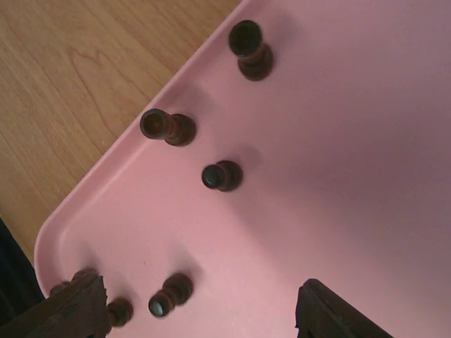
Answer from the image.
The dark brown pawn at x=246, y=44 appears at a camera distance of 11.7cm.
To fit around the dark brown pawn at x=246, y=44, the fingers should spread 1.2cm.
Between the dark brown pawn at x=246, y=44 and the pink tray at x=338, y=140, the distance is 5.8cm.
The scene depth at the pink tray is 13.5cm.
